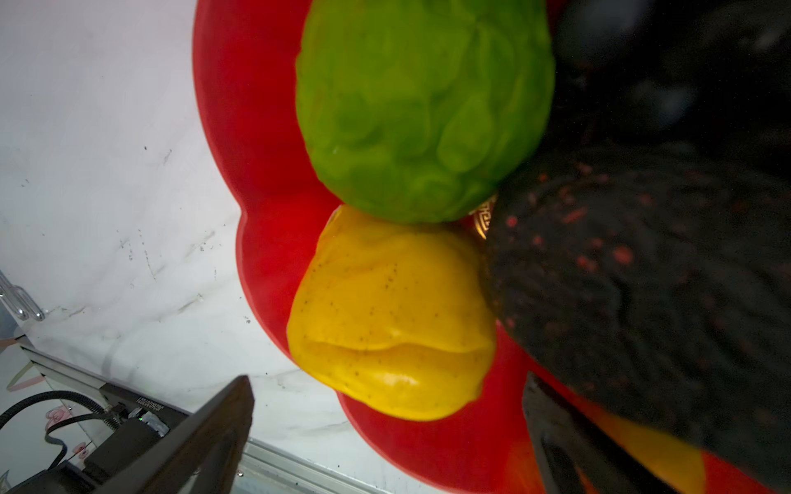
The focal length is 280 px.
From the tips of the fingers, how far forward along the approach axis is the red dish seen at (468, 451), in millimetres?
13 millimetres
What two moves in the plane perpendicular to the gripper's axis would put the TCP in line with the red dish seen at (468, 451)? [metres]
Right: 0.038 metres, down: 0.056 metres
